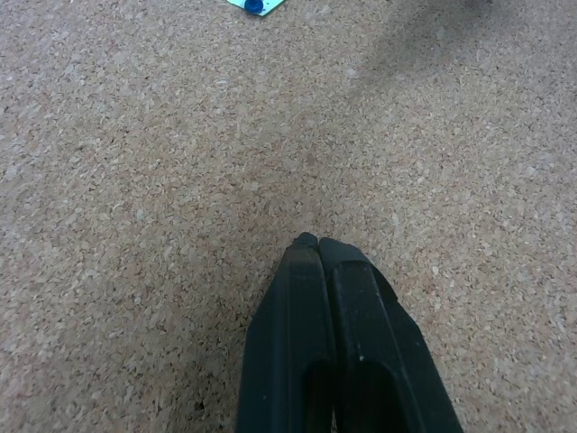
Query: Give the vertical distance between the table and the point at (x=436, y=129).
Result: around 0 millimetres
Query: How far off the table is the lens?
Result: around 104 millimetres
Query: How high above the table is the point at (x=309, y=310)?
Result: around 39 millimetres
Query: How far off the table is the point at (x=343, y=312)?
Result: around 39 millimetres
